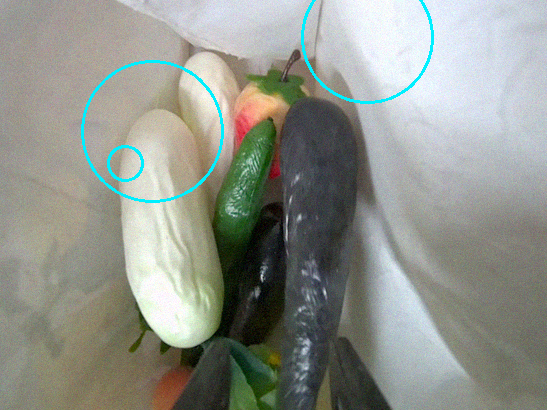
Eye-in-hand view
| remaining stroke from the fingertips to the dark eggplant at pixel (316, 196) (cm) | 6 |
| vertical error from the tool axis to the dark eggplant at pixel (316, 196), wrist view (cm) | up: 2 |
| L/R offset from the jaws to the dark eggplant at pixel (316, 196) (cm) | right: 2 |
